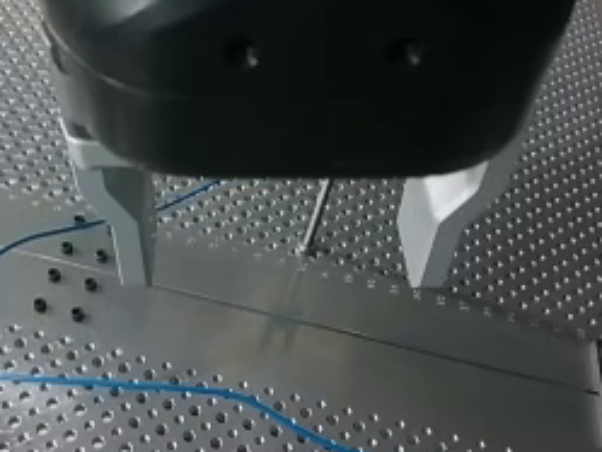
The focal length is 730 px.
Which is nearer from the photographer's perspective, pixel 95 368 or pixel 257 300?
pixel 95 368

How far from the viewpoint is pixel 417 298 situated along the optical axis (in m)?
0.638

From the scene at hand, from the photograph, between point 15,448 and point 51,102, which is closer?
point 15,448

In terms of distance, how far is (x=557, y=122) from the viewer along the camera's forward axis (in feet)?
2.740

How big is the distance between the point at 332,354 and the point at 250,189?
18.1 cm

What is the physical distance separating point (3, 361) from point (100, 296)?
9.0cm

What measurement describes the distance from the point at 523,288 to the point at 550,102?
0.280 meters

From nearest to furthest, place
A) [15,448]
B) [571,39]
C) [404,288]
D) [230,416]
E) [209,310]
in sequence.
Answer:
[15,448]
[230,416]
[209,310]
[404,288]
[571,39]

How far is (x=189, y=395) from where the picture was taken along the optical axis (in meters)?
0.534

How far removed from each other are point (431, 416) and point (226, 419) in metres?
0.156

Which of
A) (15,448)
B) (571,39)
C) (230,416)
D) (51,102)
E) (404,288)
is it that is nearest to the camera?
(15,448)

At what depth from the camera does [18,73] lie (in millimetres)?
723

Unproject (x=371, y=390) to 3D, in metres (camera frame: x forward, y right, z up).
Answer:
(0.570, 0.053, -0.126)

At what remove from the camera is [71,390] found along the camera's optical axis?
1.695 ft

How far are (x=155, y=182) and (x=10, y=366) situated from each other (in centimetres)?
21.8

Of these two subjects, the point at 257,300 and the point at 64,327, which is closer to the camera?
the point at 64,327

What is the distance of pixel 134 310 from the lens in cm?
57.2

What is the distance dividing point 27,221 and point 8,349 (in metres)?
0.125

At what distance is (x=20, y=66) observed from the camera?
0.731m

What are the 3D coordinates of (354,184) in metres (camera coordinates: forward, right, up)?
(0.712, 0.050, 0.039)

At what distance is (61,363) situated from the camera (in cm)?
52.8

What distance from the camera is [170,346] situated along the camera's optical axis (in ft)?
1.828

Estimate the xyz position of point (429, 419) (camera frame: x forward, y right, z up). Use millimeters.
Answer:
(565, 96, -146)
